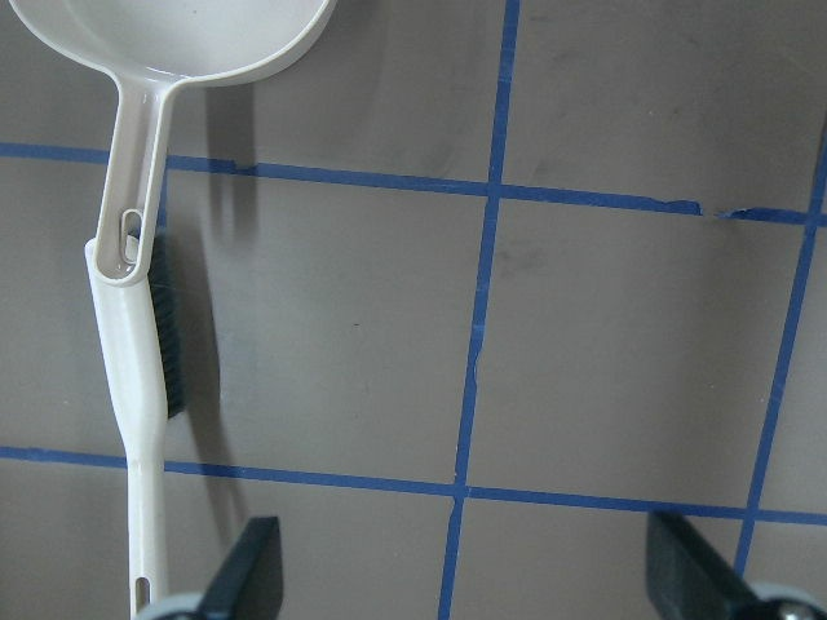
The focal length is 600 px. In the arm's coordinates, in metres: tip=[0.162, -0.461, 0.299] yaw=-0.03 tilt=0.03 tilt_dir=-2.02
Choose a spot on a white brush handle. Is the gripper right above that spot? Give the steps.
White brush handle: at (124, 313)
Going straight down, the gripper lands at: (438, 338)
Error right in the image ≈ -0.210 m
Error up in the image ≈ 0.031 m
Image right, in the arm's axes = (cos(yaw), sin(yaw)) = (cos(-0.03), sin(-0.03)) = (1.000, -0.030)
Image up, in the arm's axes = (-sin(yaw), cos(yaw)) = (0.030, 1.000)
Move = error right × image right + error up × image up = -0.210 × (1.000, -0.030) + 0.031 × (0.030, 1.000) = (-0.209, 0.037) m
Goal = tip + move = (0.162, -0.461) + (-0.209, 0.037) = (-0.047, -0.424) m
Length of the move = √((-0.209)² + 0.037²) = 0.212 m
Lined up (within 0.02 m)? 0.212 ≥ 0.02, so no
